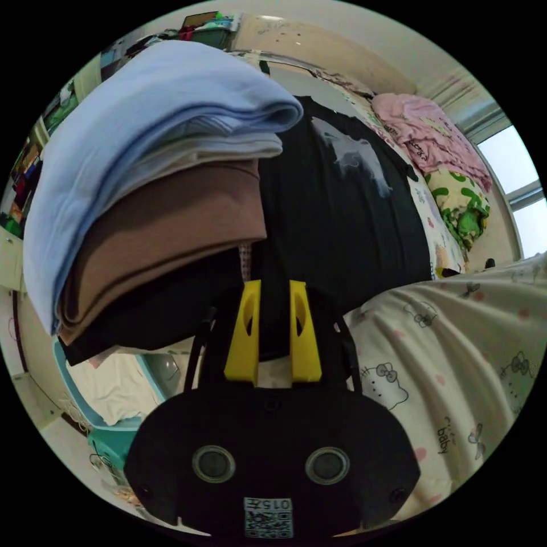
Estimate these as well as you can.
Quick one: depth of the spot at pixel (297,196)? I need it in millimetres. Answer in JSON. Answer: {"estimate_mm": 295}
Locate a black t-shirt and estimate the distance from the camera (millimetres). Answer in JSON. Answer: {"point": [342, 216], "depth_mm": 318}
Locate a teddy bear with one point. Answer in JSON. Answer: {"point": null}
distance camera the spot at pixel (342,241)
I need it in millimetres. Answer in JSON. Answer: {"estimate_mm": 307}
